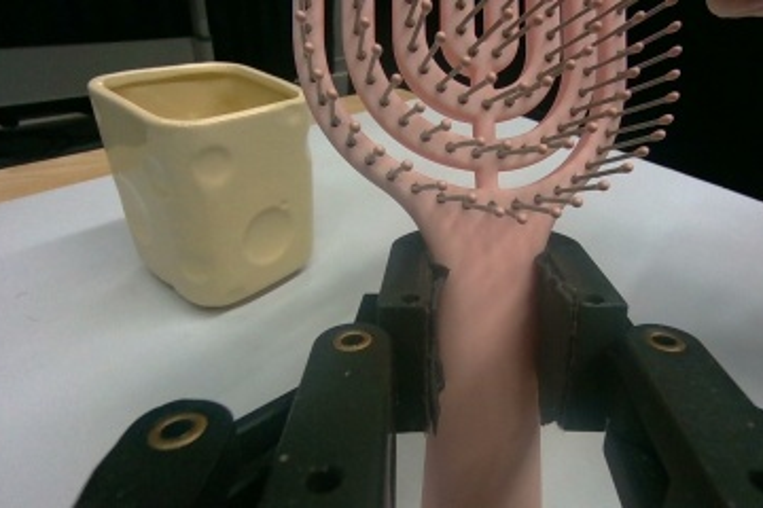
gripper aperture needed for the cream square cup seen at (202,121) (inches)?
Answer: 4.0 in.
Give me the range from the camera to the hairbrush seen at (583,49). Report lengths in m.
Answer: 0.084 m.
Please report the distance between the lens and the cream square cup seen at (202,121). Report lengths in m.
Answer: 0.195 m.
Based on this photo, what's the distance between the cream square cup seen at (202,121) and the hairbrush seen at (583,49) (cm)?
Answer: 17.0 cm.
